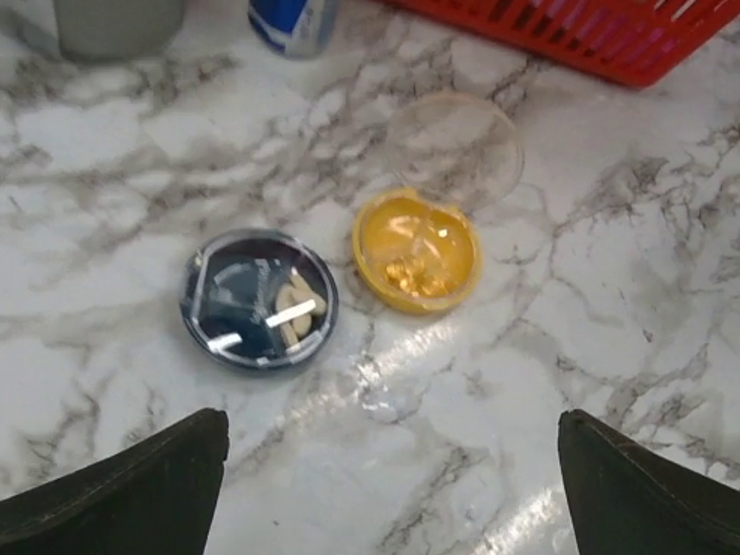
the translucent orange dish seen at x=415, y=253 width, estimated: 7.3 centimeters
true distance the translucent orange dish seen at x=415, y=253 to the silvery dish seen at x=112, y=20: 19.5 centimeters
